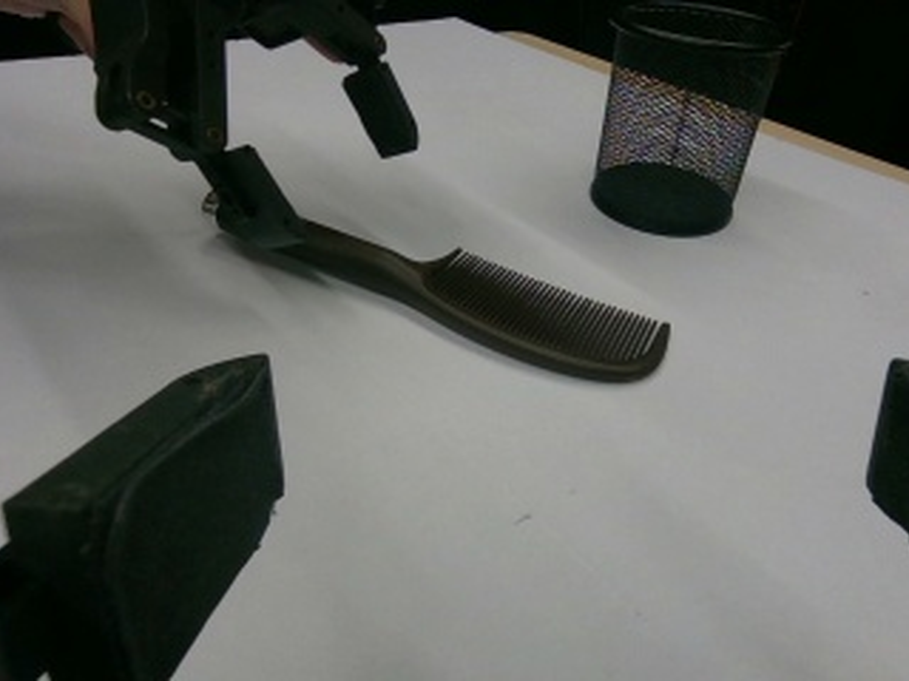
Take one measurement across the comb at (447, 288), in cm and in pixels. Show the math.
Real span ≈ 16.2 cm
Edges: (302, 236), (657, 365)
Apparent span = √((657 − 302)² + (365 − 236)²) = 378 px
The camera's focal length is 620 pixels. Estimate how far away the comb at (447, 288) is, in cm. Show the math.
Distance = focal length × real span / apparent span = 620 × 16.2 / 378 = 26.6 cm
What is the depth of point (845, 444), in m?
0.223
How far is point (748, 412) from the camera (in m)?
0.231
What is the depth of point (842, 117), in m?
1.702
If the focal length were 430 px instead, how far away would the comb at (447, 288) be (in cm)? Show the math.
Distance = focal length × real span / apparent span = 430 × 16.2 / 378 = 18.4 cm
